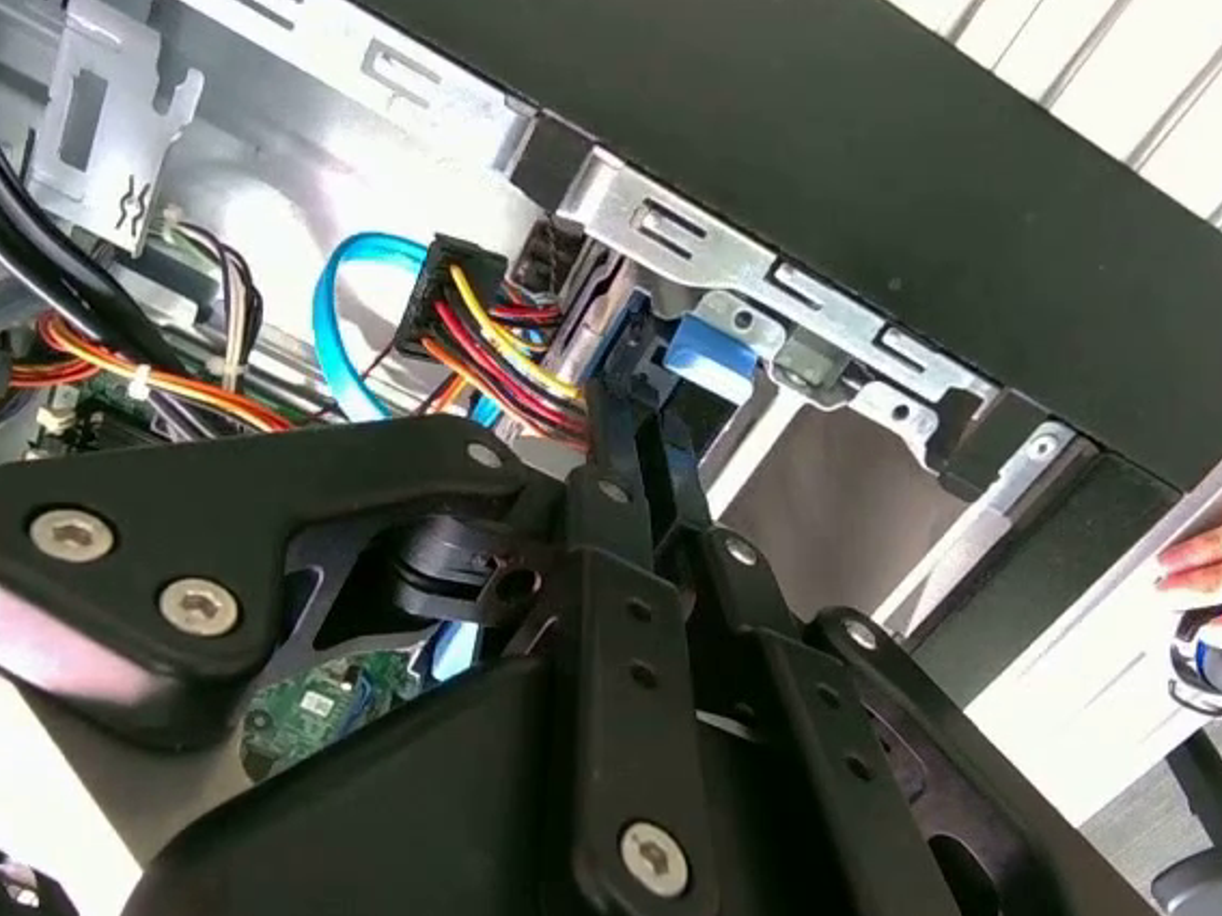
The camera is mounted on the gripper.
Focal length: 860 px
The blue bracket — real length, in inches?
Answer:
0.6 inches
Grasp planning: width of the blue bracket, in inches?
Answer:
0.4 inches
